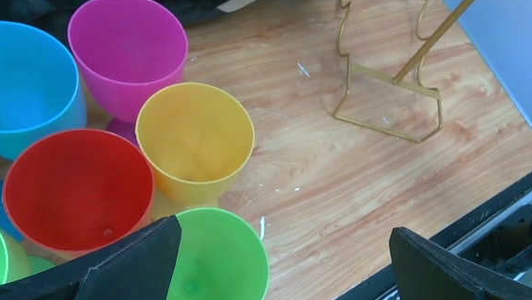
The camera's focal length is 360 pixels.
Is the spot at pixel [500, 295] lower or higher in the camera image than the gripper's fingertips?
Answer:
lower
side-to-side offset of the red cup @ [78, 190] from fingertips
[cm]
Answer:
16.1 left
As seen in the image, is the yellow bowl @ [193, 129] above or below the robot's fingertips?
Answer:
above
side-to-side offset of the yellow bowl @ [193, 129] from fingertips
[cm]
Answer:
8.5 left
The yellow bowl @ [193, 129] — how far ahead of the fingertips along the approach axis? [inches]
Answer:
6.4
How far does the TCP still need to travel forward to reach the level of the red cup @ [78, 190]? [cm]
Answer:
9.2
